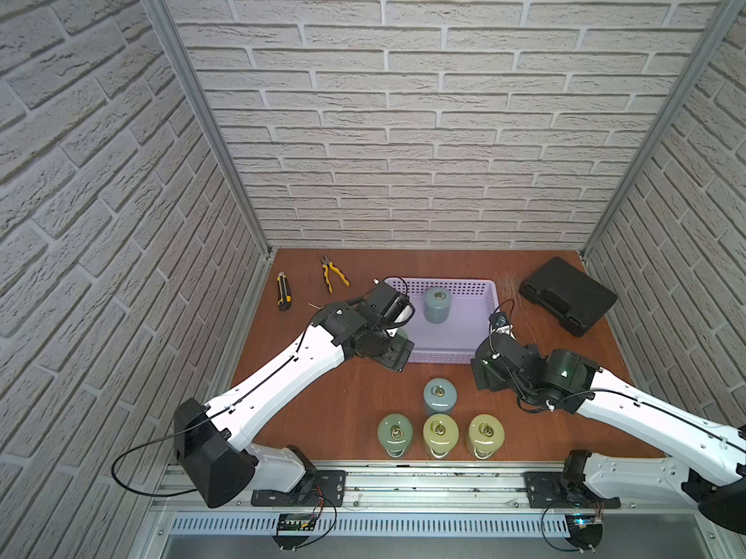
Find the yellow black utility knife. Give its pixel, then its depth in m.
(284, 292), 1.089 m
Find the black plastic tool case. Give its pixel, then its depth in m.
(573, 300), 1.023 m
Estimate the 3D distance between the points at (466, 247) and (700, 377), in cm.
75.4
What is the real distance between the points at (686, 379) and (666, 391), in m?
0.082
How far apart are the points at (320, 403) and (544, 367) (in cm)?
59.4
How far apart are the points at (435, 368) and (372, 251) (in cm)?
50.1
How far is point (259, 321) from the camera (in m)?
1.042
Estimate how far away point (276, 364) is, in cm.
46.4
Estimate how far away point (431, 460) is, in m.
0.797
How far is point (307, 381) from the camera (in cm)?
48.1
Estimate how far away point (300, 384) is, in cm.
47.3
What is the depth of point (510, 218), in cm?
116.2
